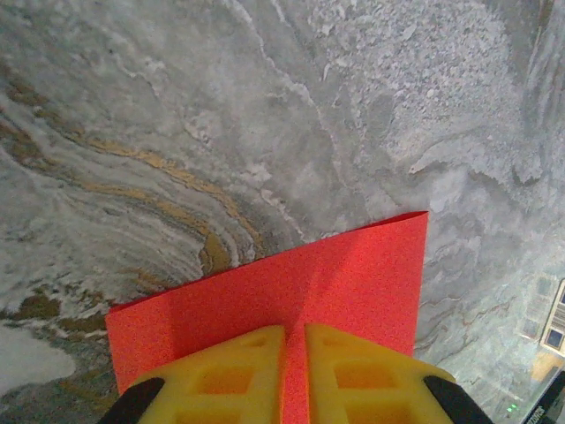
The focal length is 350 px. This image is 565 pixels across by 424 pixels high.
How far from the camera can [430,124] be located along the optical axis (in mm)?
109

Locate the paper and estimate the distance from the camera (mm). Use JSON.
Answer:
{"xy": [353, 275], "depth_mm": 102}

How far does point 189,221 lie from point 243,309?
0.03 meters

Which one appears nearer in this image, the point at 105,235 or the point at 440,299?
the point at 105,235

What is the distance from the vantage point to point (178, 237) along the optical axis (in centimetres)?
6.8

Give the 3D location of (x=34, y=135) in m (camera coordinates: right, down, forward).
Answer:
(-0.037, -0.011, 0.050)

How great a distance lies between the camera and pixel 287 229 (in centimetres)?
8.4

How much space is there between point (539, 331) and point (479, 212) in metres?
0.20

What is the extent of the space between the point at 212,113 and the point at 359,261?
61mm

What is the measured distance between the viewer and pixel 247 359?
2.80 inches

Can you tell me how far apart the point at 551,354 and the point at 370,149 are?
1.212ft

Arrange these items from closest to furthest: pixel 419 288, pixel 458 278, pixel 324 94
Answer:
pixel 324 94, pixel 419 288, pixel 458 278

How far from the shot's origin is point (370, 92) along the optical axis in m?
0.09

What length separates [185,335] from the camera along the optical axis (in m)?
0.07

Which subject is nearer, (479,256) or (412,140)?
(412,140)

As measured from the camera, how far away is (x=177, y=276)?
2.75 inches

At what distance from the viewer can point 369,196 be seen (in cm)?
10.0

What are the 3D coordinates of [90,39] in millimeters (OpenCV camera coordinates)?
(-29, -26, 51)
